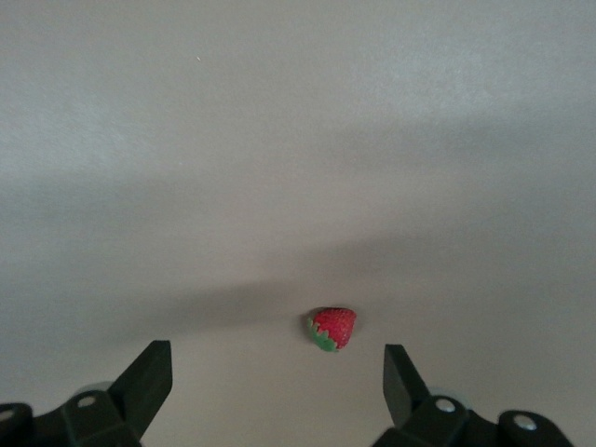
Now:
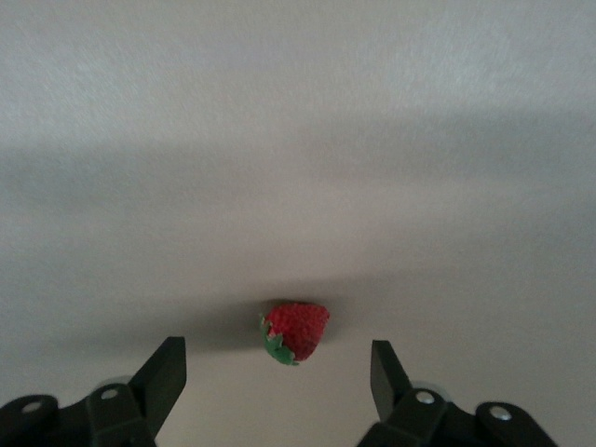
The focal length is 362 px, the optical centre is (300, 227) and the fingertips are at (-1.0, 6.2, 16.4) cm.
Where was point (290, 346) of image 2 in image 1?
[333, 338]
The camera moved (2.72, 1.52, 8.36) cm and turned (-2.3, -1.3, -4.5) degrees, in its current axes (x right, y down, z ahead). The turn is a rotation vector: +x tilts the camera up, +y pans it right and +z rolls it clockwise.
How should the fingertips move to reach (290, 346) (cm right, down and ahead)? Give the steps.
In image 1: (333, 338)
Lens distortion: small
With the camera's turn undone = (333, 338) rotated by (2.3, 1.3, 4.5) degrees = (333, 325)
Parallax in x = 333 - 290 = 43 px
Pixels from centre = 333 - 300 = 33 px
Depth = (focal length * move right - pixels from centre * move ahead) / parallax = (362 * 2.72 - 33 * 8.36) / 43 = (984.64 - 275.88) / 43 = 708.76 / 43 = 16.5 cm
Right of the camera = (x - centre x) * depth / focal length = (290 - 300) * 16.5 / 362 = -0.5 cm
Down from the camera = (y - centre y) * depth / focal length = (346 - 227) * 16.5 / 362 = 5.4 cm
Offset = (right, down, depth) - fingertips = (-0.5, 5.4, 16.5) - (-1.0, 6.2, 16.4) = (0.5, -0.8, 0.1) cm
Between the fingers? yes
